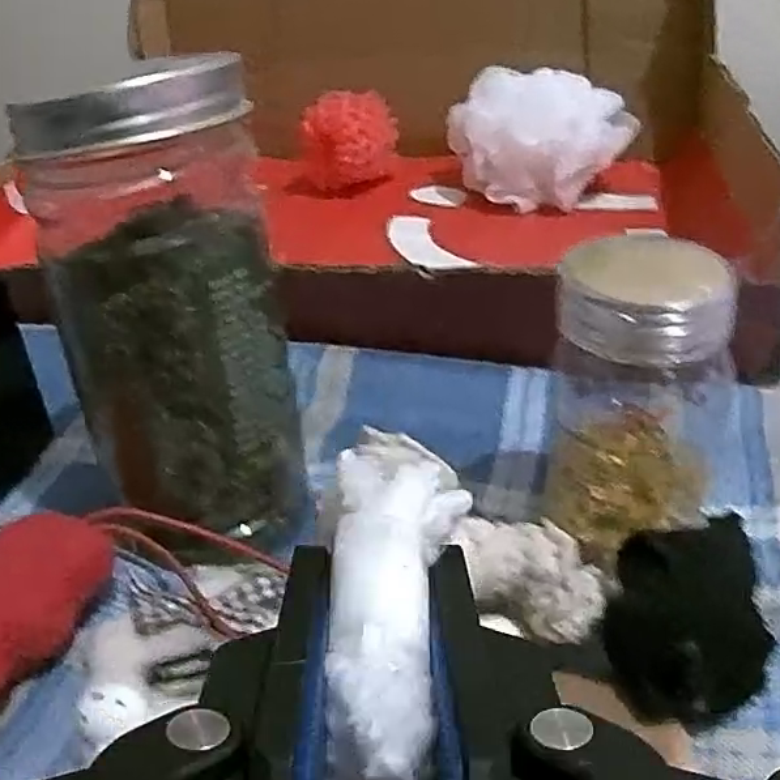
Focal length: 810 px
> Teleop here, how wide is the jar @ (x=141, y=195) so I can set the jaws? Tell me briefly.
Approximately 5.4 cm.
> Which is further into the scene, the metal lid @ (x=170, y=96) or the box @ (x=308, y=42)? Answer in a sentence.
I'd go with the box.
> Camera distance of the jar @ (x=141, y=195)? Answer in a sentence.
I'd estimate 16.4 cm.
